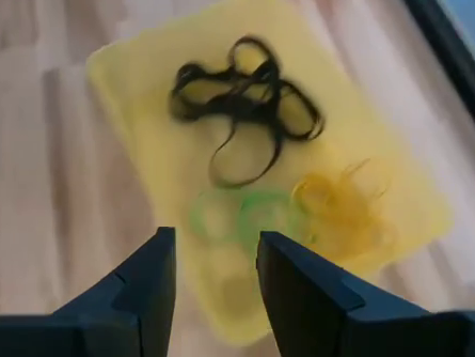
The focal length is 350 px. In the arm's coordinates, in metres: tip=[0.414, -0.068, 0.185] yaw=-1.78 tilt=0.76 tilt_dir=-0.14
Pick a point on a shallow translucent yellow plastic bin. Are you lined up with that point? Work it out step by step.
Shallow translucent yellow plastic bin: pixel (132, 66)
Spot straight below the gripper: (216, 293)
Gap right in the image ~ -0.071 m
Gap up in the image ~ 0.188 m
Image right, in the arm's axes = (cos(yaw), sin(yaw)) = (cos(-1.78), sin(-1.78)) = (-0.208, -0.978)
Image up, in the arm's axes = (-sin(yaw), cos(yaw)) = (0.978, -0.208)
Move = gap right * image right + gap up * image up = -0.071 * (-0.208, -0.978) + 0.188 * (0.978, -0.208) = (0.199, 0.030) m
Goal = tip + move = (0.414, -0.068) + (0.199, 0.030) = (0.613, -0.038) m
Distance to move = sqrt(0.199**2 + 0.030**2) = 0.201 m
Lined up (within 0.02 m)? 0.201 >= 0.02, so no
